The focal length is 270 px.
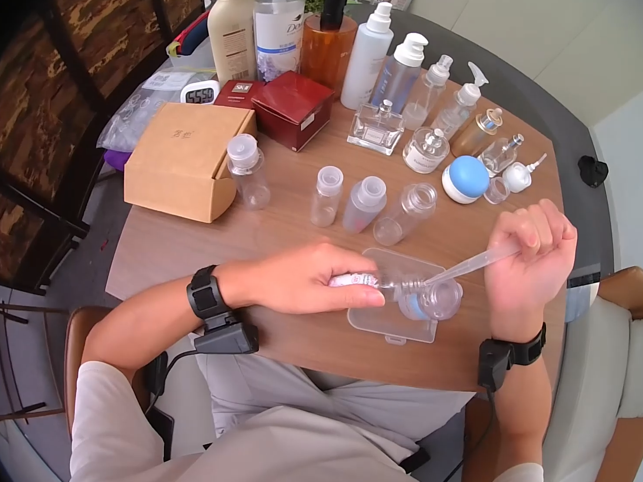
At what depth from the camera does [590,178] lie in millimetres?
1241

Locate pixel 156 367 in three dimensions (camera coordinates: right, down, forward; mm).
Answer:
(-393, 273, 478)

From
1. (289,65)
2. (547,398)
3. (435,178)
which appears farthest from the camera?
(435,178)

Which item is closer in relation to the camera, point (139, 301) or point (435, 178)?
point (139, 301)

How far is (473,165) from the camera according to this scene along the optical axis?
1.058ft

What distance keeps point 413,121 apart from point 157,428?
828mm

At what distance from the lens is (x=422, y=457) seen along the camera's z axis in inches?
14.56

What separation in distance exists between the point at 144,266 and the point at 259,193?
7.16 inches

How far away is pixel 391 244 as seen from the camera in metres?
0.33

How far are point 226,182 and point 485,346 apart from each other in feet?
1.09

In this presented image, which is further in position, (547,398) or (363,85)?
(363,85)

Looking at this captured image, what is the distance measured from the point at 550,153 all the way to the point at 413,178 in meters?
0.40

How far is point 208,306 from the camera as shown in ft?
0.78

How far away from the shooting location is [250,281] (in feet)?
0.81

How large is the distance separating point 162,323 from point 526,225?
0.36 meters

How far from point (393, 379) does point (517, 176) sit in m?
0.39

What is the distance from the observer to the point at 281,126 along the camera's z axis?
31.5 cm

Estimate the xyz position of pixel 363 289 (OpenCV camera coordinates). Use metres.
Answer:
(0.034, 0.040, 0.216)

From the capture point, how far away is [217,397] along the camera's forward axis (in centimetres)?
44.3

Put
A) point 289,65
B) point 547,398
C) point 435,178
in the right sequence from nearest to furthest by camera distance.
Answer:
1. point 547,398
2. point 289,65
3. point 435,178

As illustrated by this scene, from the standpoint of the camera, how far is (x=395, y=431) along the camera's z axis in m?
0.42

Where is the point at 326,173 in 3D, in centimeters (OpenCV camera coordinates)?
(0.3, -6.1, 23.5)
